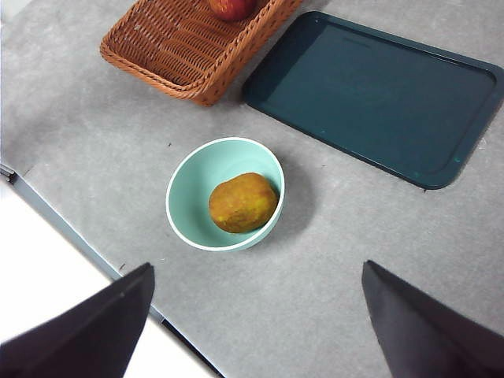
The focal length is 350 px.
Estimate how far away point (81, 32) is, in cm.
59.6
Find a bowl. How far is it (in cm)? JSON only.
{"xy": [226, 157], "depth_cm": 38.6}
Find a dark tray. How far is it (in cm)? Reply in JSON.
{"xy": [406, 105], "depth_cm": 39.0}
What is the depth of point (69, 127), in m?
0.508
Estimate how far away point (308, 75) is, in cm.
44.0
